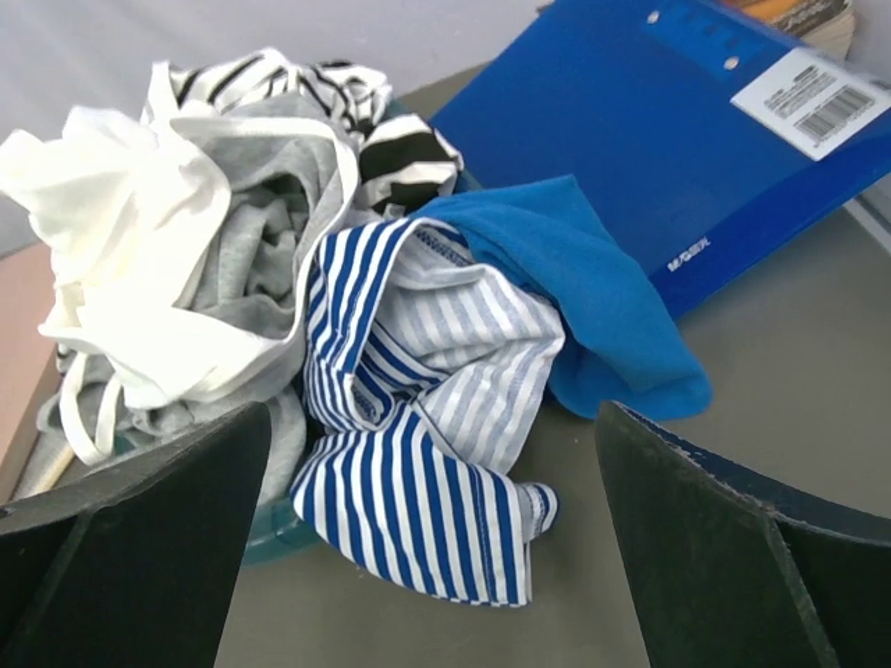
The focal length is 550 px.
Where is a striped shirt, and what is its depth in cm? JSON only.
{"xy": [432, 354], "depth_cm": 24.2}
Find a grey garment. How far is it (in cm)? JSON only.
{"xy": [288, 194], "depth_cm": 26.1}
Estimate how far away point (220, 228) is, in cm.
24.3
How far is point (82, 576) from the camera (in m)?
0.071
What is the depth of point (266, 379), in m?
0.237
